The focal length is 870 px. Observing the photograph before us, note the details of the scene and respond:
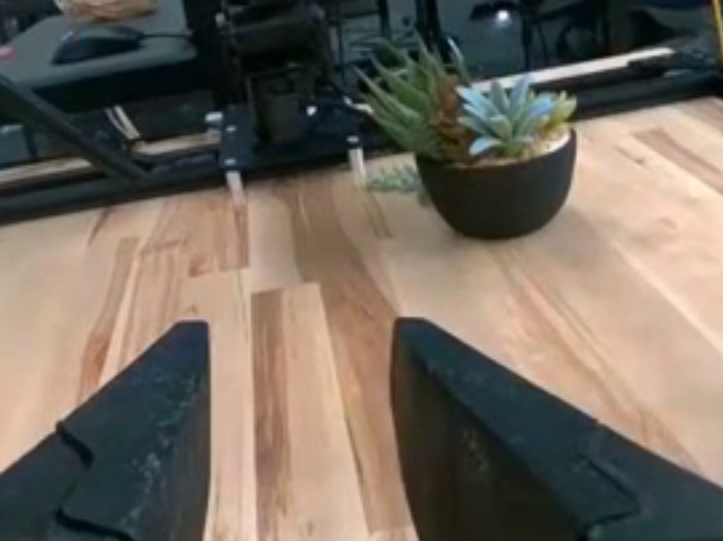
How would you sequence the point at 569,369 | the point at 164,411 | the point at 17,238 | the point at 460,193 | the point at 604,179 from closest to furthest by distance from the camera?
the point at 164,411 → the point at 569,369 → the point at 460,193 → the point at 604,179 → the point at 17,238

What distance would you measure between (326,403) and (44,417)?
153mm

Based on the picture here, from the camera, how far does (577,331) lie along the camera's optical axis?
468mm

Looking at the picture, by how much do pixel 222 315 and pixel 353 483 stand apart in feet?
0.600

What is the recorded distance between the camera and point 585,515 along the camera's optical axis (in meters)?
0.066

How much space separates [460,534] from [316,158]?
2.222ft

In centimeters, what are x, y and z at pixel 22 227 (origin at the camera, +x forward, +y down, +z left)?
(73.0, -3.7, 30.0)

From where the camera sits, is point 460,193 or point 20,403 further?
point 460,193

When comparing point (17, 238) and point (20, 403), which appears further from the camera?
point (17, 238)

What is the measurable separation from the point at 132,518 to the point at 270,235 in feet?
1.904

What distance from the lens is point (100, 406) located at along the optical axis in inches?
2.97

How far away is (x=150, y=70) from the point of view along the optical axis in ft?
3.417

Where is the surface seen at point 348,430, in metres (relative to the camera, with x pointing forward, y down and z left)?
(0.412, 0.074, 0.008)

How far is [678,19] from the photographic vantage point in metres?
3.442

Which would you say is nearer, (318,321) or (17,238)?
(318,321)

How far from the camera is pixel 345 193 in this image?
0.694 meters

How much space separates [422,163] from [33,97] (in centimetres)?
37.3

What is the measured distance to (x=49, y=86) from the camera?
3.372 feet

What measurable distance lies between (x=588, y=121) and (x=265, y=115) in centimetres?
27.7

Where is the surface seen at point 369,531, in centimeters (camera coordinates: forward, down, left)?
(35.2, 10.2, -0.1)

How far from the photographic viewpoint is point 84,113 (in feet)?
3.458

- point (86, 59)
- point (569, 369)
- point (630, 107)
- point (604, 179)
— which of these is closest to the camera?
point (569, 369)

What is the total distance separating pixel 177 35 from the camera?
1.119 metres
